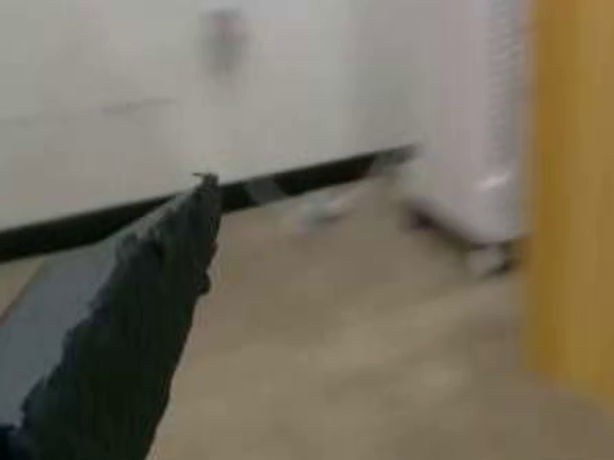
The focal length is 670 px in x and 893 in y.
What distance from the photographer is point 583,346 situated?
803 mm

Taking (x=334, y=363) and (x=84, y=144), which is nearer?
(x=334, y=363)

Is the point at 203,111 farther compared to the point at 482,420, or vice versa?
the point at 203,111

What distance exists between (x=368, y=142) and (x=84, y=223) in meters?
0.647

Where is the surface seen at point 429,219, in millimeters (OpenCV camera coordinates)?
(263, -19, 1397)

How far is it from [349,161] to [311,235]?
31.7cm

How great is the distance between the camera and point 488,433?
78.5 centimetres

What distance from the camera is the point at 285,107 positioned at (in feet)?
5.082

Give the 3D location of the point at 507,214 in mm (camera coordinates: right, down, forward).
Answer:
(348, -20, 1112)

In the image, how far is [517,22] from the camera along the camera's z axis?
3.433ft

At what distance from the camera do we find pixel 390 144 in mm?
1693

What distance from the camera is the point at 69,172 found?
4.608 feet

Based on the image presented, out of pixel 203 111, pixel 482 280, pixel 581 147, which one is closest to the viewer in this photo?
pixel 581 147

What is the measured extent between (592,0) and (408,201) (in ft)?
2.658

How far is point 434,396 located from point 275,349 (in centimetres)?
25.5

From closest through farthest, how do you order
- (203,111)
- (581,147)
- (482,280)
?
1. (581,147)
2. (482,280)
3. (203,111)

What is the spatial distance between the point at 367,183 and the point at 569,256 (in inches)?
34.52

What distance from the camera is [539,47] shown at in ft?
2.569

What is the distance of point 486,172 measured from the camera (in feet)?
3.584

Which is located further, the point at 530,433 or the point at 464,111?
the point at 464,111

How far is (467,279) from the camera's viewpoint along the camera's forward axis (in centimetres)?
113.8

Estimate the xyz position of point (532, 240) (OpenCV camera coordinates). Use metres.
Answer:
(0.299, 0.011, 0.849)

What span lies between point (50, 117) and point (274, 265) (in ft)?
1.575
